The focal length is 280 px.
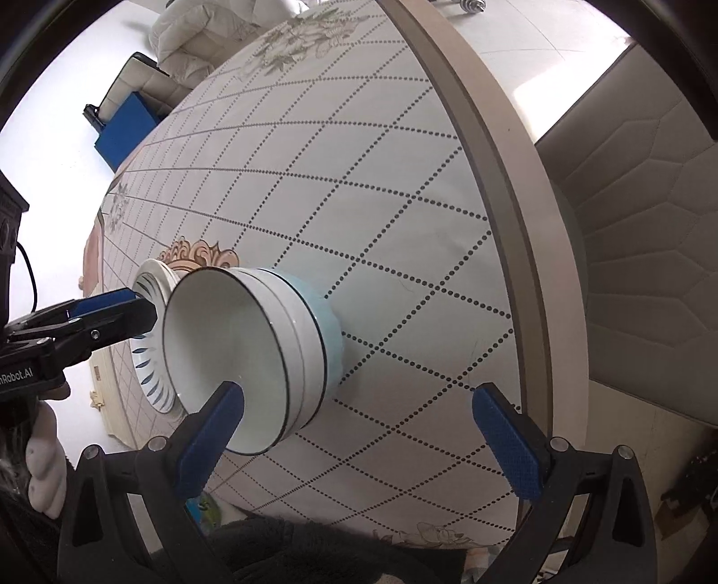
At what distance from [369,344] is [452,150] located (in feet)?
0.518

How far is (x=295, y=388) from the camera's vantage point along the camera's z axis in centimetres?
13.8

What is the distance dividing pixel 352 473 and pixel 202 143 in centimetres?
43.0

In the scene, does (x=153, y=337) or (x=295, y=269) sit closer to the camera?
(x=295, y=269)

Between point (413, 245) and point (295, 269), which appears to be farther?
point (295, 269)

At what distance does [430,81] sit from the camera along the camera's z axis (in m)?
0.169

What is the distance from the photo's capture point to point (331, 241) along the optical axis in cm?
21.3

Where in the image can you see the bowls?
[251, 351]

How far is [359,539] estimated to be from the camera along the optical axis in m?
0.220

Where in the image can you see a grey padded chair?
(651, 270)

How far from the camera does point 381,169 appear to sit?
0.193m

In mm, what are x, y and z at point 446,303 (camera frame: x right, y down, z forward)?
(61, -1, 180)

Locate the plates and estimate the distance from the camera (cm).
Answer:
(151, 288), 29.3 cm

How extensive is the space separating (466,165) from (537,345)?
0.133 meters

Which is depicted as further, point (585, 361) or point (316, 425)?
point (316, 425)

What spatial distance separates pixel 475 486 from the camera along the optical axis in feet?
0.570

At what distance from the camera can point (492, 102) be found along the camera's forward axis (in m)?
0.151

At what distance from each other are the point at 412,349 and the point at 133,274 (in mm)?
494

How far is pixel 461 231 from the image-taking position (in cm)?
17.3

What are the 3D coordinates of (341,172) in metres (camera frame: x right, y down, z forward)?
(-0.012, -0.107, 0.206)
